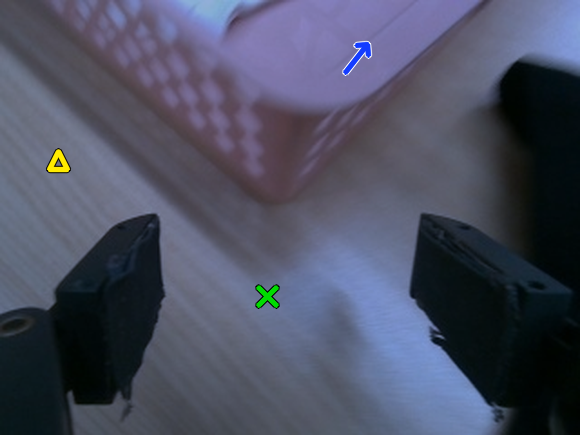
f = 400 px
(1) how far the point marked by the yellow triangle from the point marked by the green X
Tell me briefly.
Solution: Looks like 10.9 cm.
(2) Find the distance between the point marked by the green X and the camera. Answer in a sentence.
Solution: I'd estimate 15.2 cm.
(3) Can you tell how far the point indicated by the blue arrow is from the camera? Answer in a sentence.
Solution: It's roughly 8.7 cm from the lens.
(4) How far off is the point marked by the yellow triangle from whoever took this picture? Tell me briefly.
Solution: Roughly 16.5 cm from the viewpoint.
